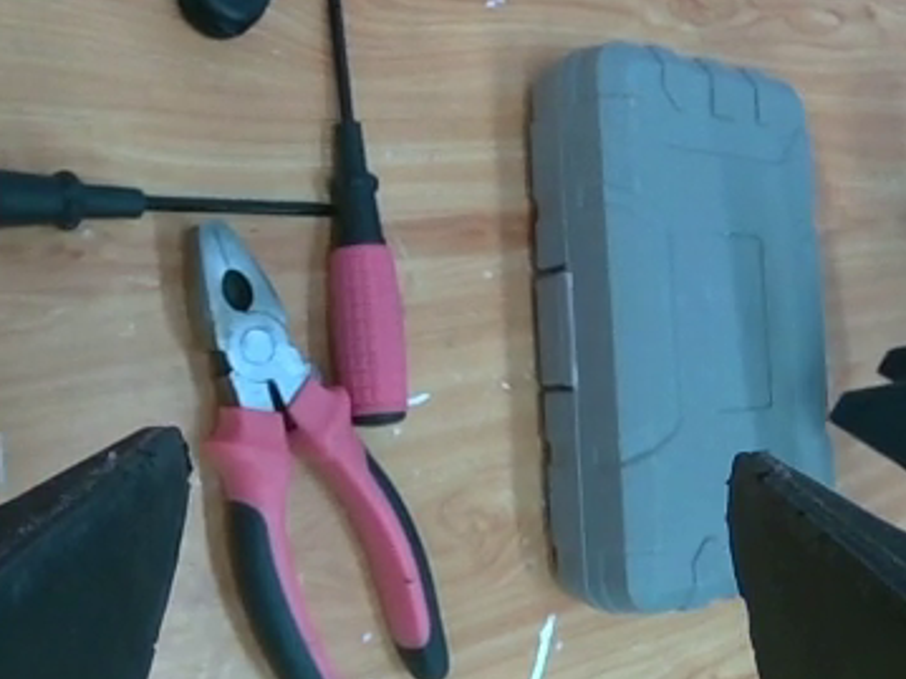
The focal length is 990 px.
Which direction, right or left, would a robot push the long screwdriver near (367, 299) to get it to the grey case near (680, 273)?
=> Right
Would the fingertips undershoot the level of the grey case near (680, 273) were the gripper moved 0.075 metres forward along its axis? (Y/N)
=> Y
